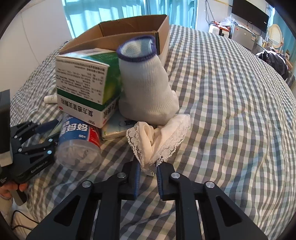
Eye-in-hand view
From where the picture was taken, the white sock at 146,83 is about 9.2 centimeters away.
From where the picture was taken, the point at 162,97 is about 10.9 centimeters away.
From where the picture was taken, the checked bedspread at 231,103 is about 16.6 centimeters away.
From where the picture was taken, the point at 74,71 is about 8.6 centimeters away.
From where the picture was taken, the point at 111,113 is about 13.8 centimeters away.
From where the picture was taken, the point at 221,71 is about 21.4 centimeters away.
